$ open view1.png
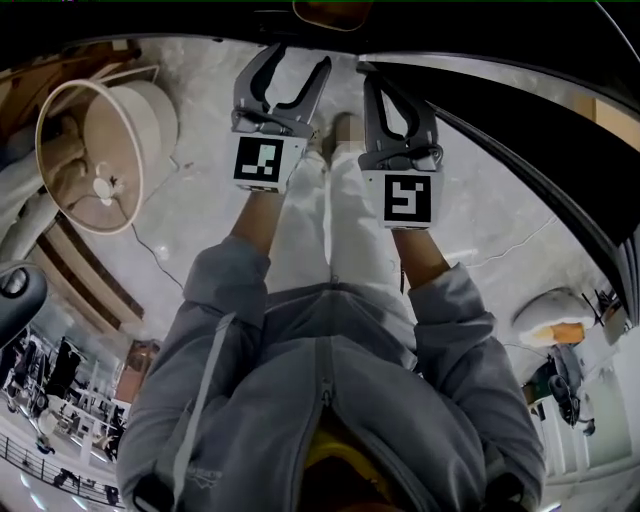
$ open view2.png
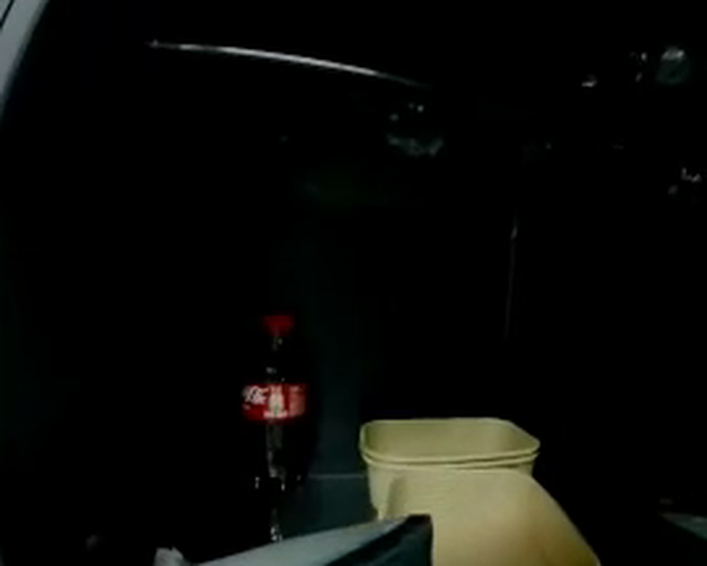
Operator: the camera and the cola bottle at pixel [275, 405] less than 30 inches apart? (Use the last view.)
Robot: yep
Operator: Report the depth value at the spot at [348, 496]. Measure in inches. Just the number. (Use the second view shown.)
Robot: 15.0
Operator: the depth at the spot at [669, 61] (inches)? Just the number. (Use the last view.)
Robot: 7.0
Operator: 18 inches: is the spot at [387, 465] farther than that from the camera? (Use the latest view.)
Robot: nope
